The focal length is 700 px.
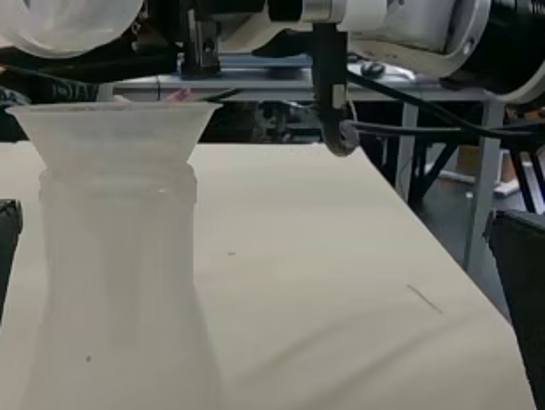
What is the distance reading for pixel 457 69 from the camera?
359mm

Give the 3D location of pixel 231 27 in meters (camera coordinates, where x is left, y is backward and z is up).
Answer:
(0.017, -0.277, 0.071)

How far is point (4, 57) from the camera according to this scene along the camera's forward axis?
9.07 inches

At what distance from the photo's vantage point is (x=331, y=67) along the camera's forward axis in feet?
0.991

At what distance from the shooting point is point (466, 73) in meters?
0.361

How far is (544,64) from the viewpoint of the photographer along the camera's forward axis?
36.0cm

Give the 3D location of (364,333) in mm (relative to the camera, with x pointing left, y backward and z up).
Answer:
(-50, -390, -71)

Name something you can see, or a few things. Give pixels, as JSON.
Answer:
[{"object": "clear funnel", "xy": [109, 136]}]

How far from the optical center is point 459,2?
0.340 meters

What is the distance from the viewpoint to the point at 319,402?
1.056 feet

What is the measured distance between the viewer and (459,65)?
355mm
